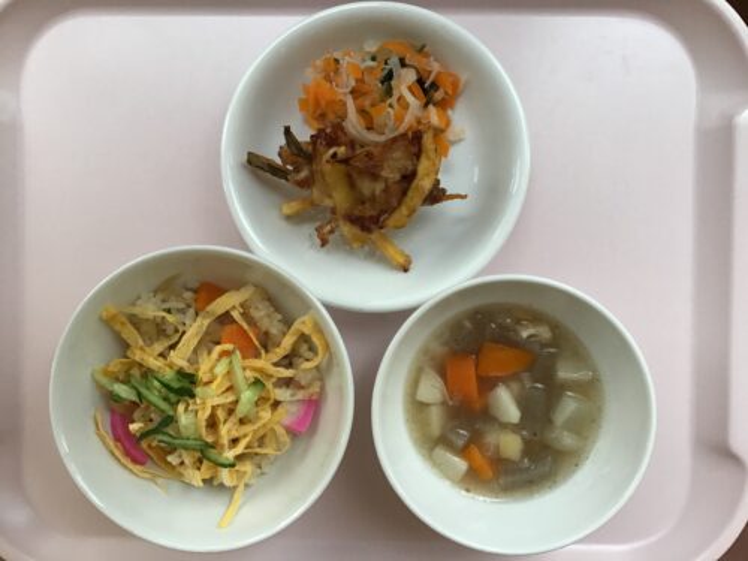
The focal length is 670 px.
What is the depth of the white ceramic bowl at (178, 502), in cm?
30.8
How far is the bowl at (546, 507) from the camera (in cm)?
30.7
